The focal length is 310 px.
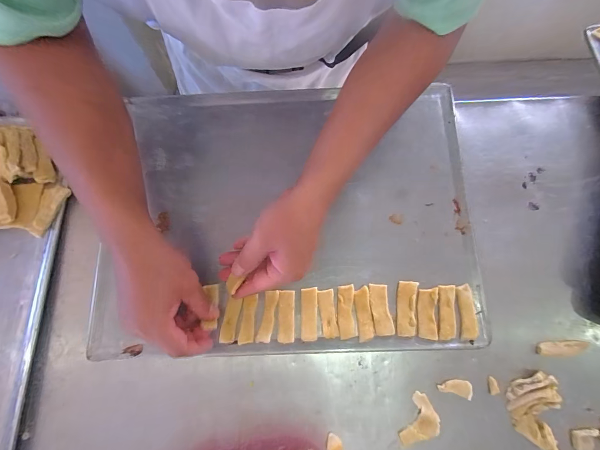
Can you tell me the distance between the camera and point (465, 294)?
1.143ft

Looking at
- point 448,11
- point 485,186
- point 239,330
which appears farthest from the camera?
point 485,186

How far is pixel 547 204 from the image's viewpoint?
0.38 metres

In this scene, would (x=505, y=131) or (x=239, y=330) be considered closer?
(x=239, y=330)

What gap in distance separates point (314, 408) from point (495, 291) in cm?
24.3

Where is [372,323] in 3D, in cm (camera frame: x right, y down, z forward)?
(8.1, 11.1, 34.2)

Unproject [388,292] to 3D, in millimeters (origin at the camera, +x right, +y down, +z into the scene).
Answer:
(102, 78, 353)

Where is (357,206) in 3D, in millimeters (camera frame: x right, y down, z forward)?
(71, -23, 378)

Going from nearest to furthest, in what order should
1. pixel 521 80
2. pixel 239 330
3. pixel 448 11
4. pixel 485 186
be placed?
pixel 448 11, pixel 239 330, pixel 485 186, pixel 521 80

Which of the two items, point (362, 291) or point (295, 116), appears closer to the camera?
point (362, 291)

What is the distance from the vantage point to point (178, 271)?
0.30m

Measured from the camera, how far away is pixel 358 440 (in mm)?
325

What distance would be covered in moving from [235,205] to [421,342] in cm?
27.6

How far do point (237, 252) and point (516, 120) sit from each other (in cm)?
40.1

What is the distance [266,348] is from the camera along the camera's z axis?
0.34 m

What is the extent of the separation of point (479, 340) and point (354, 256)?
0.535 ft

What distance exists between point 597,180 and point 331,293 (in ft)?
1.20

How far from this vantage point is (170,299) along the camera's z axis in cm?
28.6

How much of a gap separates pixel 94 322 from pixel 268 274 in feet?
0.72

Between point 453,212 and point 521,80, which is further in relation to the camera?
point 521,80

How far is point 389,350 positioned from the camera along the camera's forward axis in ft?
1.12

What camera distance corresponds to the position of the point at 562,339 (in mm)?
340

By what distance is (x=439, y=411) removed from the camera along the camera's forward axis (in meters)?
0.33
